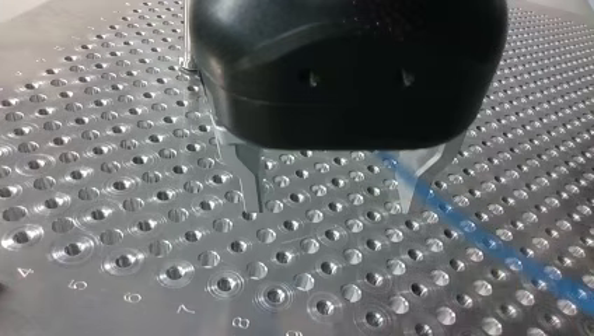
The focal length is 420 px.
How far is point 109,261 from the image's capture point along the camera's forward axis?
0.539 ft

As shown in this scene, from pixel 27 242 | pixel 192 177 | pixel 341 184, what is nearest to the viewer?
pixel 27 242

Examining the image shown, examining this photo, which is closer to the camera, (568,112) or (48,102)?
(48,102)

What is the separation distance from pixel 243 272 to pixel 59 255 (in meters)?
0.07

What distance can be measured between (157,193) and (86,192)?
30mm

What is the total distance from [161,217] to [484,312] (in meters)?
0.14

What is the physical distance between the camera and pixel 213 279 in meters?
0.17

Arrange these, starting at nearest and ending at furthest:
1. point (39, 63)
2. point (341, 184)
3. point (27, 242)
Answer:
point (27, 242), point (341, 184), point (39, 63)

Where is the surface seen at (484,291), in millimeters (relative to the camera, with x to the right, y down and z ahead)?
(81, 49, 191)

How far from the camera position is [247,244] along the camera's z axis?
18.5 centimetres

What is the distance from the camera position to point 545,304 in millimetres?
192

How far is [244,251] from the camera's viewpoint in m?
0.18

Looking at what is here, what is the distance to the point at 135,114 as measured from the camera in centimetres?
24.6

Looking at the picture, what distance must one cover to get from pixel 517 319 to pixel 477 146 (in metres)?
0.14

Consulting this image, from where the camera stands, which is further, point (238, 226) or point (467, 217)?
point (467, 217)

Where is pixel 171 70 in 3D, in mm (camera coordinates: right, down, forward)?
(-87, -74, 286)

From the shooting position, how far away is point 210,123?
248mm

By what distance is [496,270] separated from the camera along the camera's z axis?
20.2cm

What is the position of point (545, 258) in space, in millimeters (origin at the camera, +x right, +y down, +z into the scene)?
(123, 39, 216)

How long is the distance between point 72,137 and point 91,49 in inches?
3.99

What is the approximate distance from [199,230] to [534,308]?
15.1 centimetres

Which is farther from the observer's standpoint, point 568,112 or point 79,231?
point 568,112

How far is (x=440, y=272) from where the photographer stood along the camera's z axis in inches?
7.68
